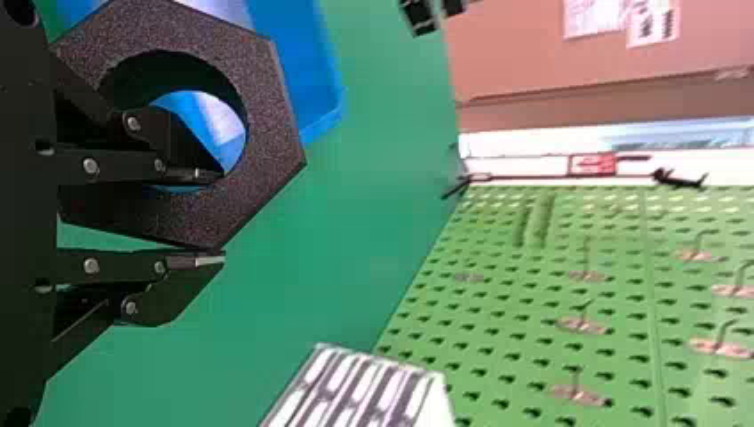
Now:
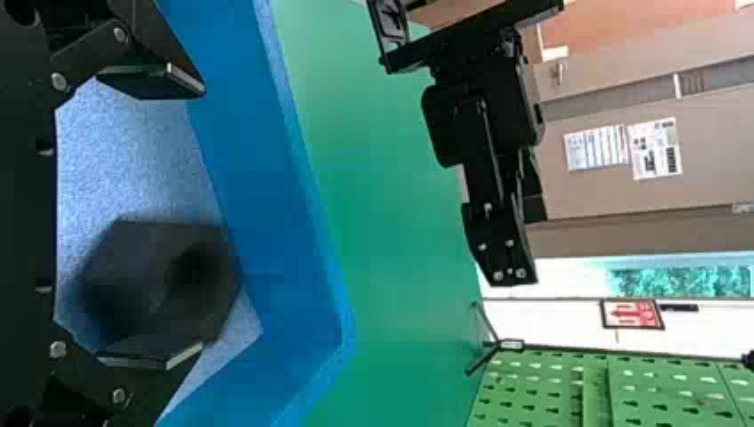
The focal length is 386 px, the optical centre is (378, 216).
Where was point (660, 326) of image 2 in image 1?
[613, 172]
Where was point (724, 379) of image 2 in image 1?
[643, 197]
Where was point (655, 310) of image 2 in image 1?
[613, 161]
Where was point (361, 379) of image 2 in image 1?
[354, 170]
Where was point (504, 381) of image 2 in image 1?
[473, 207]
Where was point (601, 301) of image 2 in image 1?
[571, 156]
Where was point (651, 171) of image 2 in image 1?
[646, 37]
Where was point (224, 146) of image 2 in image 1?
out of view
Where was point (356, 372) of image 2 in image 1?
[350, 164]
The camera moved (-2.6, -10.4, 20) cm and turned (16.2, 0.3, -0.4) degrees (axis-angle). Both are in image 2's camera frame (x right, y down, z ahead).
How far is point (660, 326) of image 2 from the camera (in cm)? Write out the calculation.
In image 1: (613, 172)
Lens distortion: small
Without the rotation = (613, 172) rotated by (-16.2, -0.3, 0.4) degrees = (612, 284)
Shift in x = 612 - 660 = -48 px
Pixels from centre = 612 - 378 = 234 px
Depth = (focal length × move right - pixels from centre × move ahead) / shift = (386 × (-2.6) - 234 × 20) / (-48) = (-1003.6 - 4680) / (-48) = -5683.6 / (-48) = 118.4 cm
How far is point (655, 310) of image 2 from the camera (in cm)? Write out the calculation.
In image 1: (613, 161)
Lens distortion: small
Without the rotation = (613, 161) rotated by (-16.2, -0.3, 0.4) degrees = (610, 273)
Shift in x = 610 - 655 = -45 px
Pixels from centre = 610 - 378 = 232 px
Depth = (focal length × move right - pixels from centre × move ahead) / shift = (386 × (-2.6) - 232 × 20) / (-45) = (-1003.6 - 4640) / (-45) = -5643.6 / (-45) = 125.4 cm
